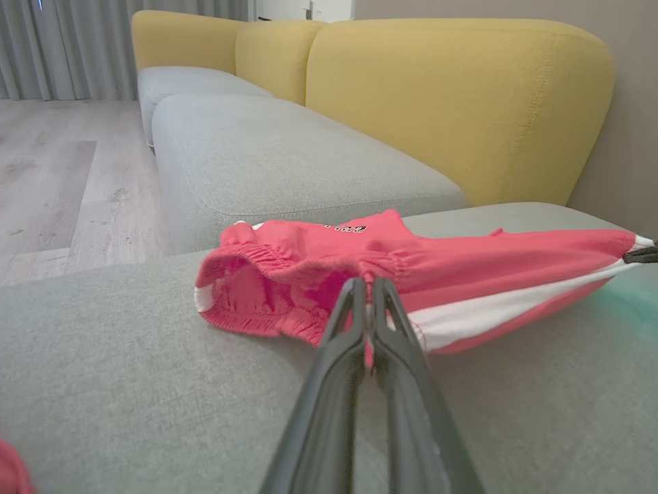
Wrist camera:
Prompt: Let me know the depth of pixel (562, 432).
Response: 17.3 centimetres

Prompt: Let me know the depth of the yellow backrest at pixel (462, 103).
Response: 75.3 centimetres

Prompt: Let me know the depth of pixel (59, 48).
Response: 269.1 centimetres

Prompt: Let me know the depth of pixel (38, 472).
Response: 15.0 centimetres

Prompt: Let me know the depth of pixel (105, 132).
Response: 207.5 centimetres

